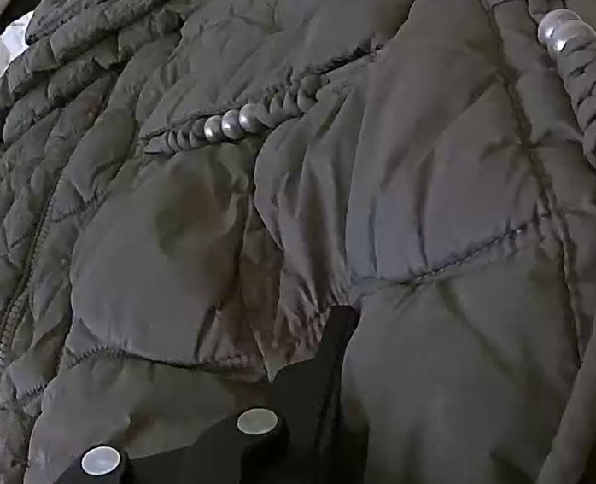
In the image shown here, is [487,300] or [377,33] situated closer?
[487,300]

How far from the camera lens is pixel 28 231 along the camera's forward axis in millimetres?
253

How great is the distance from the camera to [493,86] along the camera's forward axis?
0.367ft

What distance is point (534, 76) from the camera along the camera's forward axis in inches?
4.23

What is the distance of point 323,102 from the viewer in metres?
0.162

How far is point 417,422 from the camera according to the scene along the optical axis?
86 mm

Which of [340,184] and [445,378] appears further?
[340,184]

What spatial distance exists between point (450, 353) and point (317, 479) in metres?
0.032

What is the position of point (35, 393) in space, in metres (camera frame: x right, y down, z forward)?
(-0.098, 0.056, 0.169)

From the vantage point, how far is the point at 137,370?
142mm

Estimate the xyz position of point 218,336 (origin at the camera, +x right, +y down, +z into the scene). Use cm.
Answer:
(-2.1, 2.5, 13.5)

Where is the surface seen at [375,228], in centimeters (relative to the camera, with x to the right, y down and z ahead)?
(1.7, -0.3, 11.5)

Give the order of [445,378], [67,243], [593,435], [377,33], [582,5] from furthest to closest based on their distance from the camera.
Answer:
[67,243]
[377,33]
[582,5]
[445,378]
[593,435]

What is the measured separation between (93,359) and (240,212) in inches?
2.65

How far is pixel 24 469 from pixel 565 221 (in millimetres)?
181

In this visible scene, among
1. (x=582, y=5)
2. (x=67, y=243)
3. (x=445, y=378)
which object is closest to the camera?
(x=445, y=378)

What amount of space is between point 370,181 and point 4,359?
17.8cm

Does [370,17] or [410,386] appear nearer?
[410,386]

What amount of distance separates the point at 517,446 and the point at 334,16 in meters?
0.167

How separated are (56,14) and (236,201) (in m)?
0.348

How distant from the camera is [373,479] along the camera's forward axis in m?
0.086

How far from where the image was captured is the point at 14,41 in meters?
0.767

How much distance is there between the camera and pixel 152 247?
0.535ft
